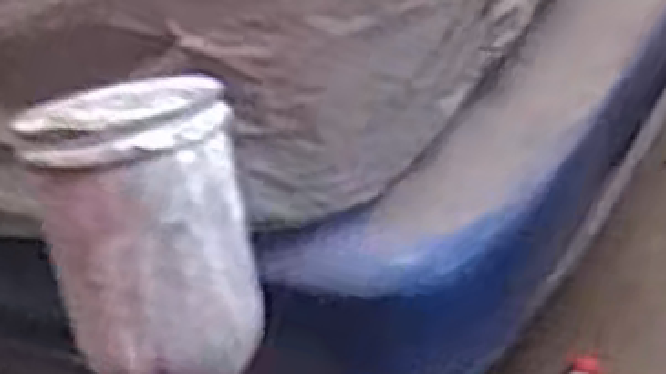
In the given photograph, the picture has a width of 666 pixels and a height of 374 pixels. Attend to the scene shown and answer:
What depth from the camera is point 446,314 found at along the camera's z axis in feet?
3.652

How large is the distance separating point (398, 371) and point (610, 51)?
34.3cm

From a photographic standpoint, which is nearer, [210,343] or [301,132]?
[210,343]

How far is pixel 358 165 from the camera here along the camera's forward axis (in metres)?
0.981

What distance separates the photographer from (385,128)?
0.976 metres

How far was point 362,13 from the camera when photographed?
2.909 feet

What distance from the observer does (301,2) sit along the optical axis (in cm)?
88.6

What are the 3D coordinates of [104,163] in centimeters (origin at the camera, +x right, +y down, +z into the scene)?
(-8.1, -0.8, 47.0)

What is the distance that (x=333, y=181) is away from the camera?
988mm

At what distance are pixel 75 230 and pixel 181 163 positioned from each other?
0.051 m

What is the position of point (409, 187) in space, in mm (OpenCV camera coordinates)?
(60, 0, 1036)

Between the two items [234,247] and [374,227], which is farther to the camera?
[374,227]

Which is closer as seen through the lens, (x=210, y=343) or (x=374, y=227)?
(x=210, y=343)

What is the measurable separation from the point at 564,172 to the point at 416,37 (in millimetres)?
263

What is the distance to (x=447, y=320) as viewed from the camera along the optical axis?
3.683ft

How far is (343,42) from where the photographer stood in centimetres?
90.1

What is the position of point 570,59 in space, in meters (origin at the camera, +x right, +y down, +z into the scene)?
(0.207, -0.111, 1.170)

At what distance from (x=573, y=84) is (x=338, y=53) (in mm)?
344

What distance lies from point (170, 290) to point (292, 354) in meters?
0.639

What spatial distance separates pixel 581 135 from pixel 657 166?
0.755 meters

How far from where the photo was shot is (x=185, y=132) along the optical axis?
480 mm
